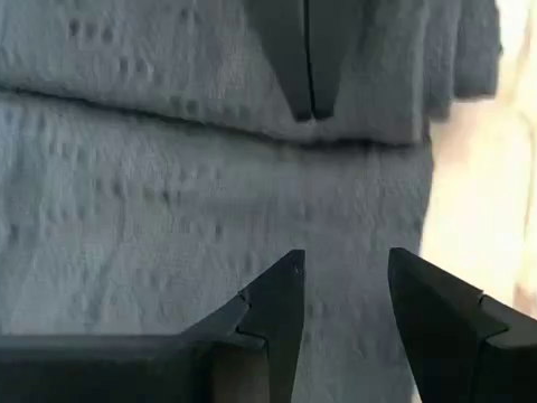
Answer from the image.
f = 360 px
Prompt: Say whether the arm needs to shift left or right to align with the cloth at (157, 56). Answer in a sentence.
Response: In this image, the cloth at (157, 56) sits on the gripper's left.

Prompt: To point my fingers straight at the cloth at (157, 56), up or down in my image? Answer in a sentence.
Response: In the wrist camera image, pointing straight at the cloth at (157, 56) requires the gripper to move up.

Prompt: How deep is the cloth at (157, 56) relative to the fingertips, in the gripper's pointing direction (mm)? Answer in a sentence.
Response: Along where the gripper points, the separation between its tips and the cloth at (157, 56) is 40 millimeters.

